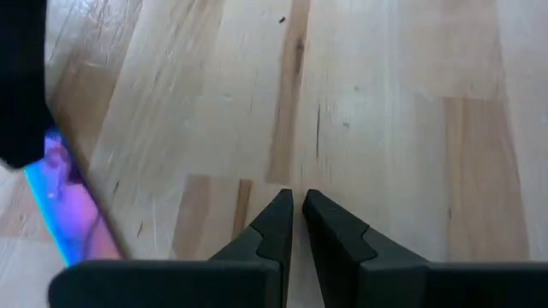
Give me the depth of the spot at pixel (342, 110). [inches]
I'd estimate 4.8 inches.
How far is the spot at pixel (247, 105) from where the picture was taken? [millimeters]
The spot at pixel (247, 105) sits about 124 millimeters away.
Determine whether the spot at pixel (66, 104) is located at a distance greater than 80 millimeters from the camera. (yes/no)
Yes
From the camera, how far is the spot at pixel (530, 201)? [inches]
4.3 inches, roughly.
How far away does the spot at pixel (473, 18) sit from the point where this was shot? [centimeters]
Estimated at 13.2 centimeters.
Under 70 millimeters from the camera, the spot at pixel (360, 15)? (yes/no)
No
